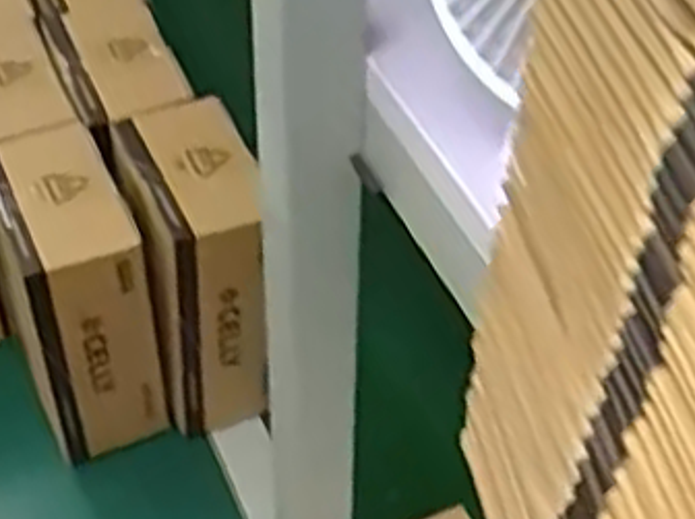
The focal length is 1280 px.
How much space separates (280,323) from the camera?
26.79 inches

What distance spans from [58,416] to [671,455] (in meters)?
0.76

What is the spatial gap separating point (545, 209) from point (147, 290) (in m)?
0.59

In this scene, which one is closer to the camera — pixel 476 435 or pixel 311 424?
pixel 476 435

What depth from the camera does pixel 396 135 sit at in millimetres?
560

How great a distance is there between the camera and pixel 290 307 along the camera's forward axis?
668mm

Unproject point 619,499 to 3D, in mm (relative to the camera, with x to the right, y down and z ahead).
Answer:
(57, 50, 272)

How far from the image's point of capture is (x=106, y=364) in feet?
2.95

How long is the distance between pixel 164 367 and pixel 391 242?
33.8 cm

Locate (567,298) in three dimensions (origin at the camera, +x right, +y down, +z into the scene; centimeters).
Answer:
(4.8, 0.9, 28.5)

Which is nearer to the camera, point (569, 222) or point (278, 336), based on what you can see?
point (569, 222)

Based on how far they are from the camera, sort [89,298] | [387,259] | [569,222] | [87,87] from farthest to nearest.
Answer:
[87,87]
[89,298]
[387,259]
[569,222]

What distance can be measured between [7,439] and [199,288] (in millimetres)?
388

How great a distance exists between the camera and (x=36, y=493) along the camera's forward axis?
1210mm

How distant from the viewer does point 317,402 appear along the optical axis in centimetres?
71.9

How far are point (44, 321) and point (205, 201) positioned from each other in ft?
0.46

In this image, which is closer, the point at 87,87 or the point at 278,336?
the point at 278,336

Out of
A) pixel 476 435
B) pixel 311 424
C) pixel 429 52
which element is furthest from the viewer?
pixel 311 424

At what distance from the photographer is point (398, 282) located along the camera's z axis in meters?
0.66

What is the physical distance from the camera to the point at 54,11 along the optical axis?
1035 mm

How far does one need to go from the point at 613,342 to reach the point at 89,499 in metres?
1.03

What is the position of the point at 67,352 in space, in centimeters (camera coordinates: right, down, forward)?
(-19.5, 6.5, 88.2)

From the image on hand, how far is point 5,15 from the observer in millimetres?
1033
